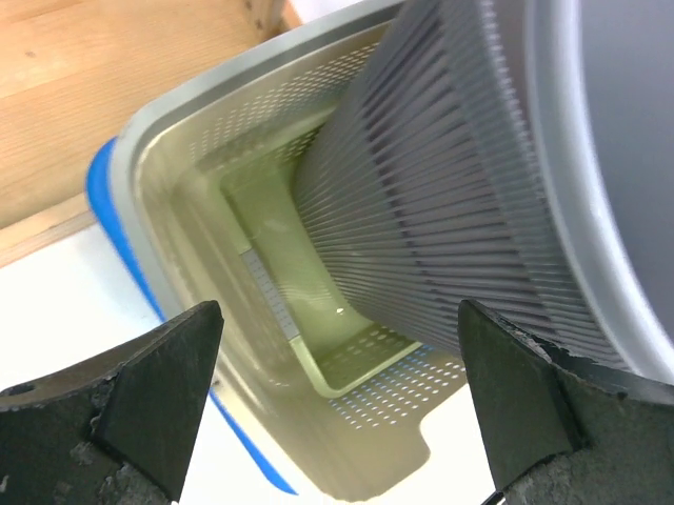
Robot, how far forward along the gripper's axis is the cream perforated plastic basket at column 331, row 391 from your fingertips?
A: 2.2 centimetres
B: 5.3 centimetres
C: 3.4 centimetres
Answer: B: 5.3 centimetres
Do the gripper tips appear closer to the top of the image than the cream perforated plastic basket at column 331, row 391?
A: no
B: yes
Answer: B: yes
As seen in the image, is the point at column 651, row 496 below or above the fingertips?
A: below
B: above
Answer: A: below
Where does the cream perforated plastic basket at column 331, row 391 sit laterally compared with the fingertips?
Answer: 0.8 centimetres to the left
